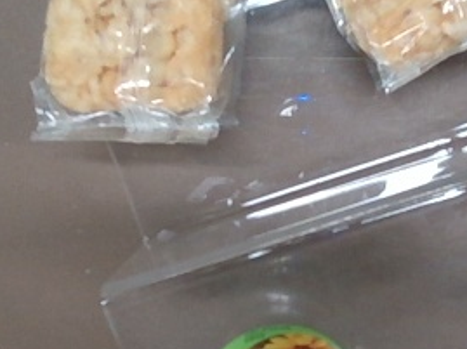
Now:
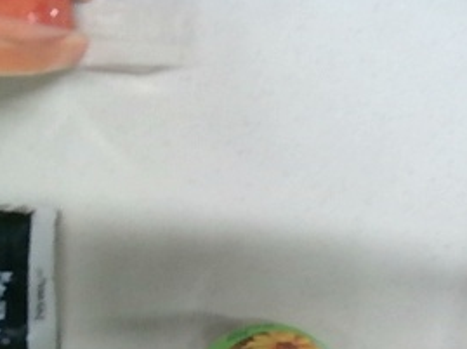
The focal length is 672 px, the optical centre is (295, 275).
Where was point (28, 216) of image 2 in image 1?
out of view
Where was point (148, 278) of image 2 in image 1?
out of view
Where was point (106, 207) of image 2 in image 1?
out of view
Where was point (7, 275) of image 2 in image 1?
out of view
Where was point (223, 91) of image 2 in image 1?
out of view
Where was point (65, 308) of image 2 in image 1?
out of view
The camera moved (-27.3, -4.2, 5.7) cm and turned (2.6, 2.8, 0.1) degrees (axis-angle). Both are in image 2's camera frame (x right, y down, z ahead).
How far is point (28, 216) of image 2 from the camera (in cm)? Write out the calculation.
Match in image 1: out of view, so can't triangulate
Depth ≈ 19.1 cm
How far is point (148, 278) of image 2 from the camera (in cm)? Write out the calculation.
Match in image 1: out of view, so can't triangulate
Depth ≈ 22.0 cm
